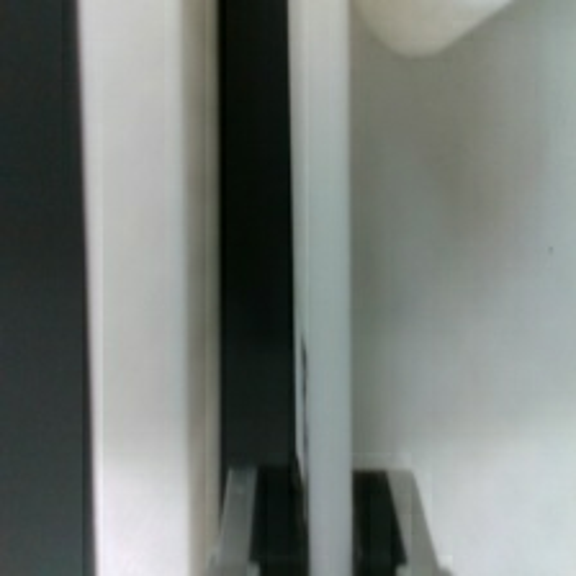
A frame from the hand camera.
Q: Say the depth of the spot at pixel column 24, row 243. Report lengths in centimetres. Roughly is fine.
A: 12 cm
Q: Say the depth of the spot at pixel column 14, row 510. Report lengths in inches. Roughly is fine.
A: 5 in
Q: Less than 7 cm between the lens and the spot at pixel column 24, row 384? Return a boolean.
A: False
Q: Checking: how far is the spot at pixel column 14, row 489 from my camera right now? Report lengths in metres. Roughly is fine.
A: 0.12 m
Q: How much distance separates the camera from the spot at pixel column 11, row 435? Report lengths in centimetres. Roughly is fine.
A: 12 cm
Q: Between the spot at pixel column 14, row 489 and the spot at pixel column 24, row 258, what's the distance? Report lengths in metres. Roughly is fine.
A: 0.04 m
